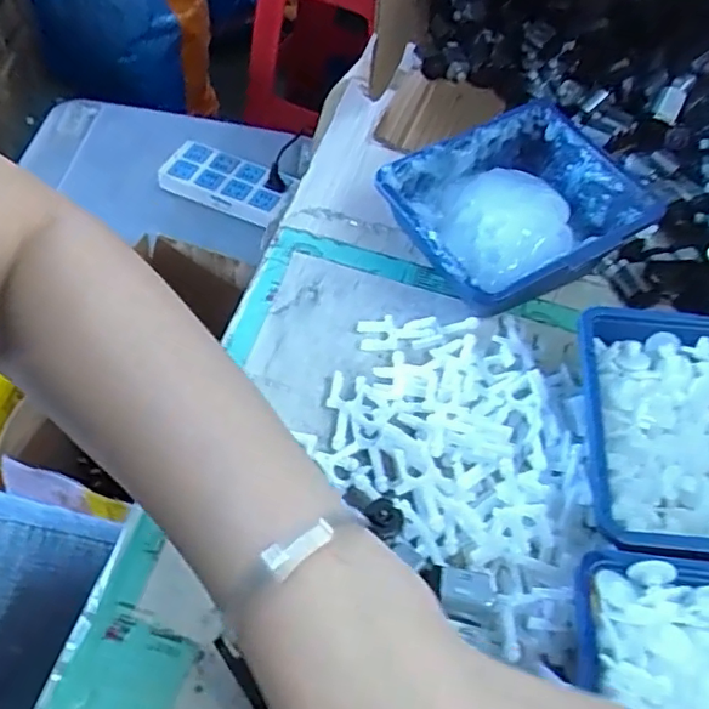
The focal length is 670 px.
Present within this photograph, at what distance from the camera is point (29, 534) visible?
1.279 ft

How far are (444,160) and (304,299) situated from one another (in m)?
0.120

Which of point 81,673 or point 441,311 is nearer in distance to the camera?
point 81,673

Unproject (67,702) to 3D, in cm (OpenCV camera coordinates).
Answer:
(-10.4, 12.6, 24.5)

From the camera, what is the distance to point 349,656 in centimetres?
16.5

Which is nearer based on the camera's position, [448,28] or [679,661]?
[679,661]

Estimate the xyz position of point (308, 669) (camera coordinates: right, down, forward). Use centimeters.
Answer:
(-1.1, 7.7, 16.5)

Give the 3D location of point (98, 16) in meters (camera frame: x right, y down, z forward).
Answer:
(-0.518, -0.685, 1.366)

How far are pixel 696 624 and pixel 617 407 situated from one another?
0.100 meters

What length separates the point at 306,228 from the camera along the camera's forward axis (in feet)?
1.345

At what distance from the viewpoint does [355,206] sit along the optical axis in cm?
41.9

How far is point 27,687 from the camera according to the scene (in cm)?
35.2

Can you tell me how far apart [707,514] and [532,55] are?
14.92 inches

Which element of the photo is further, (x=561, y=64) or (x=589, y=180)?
(x=561, y=64)

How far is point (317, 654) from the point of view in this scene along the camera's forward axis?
16.6 centimetres

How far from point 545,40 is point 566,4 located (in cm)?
6.0

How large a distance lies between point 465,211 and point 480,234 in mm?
20

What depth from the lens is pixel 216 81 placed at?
172.5cm

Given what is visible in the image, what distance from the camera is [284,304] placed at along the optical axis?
0.369 metres

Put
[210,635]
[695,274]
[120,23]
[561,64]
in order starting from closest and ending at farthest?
[210,635] → [695,274] → [561,64] → [120,23]

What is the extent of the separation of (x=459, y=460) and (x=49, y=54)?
162.8 centimetres

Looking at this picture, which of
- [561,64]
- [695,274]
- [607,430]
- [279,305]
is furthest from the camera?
[561,64]

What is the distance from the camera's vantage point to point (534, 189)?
1.336ft
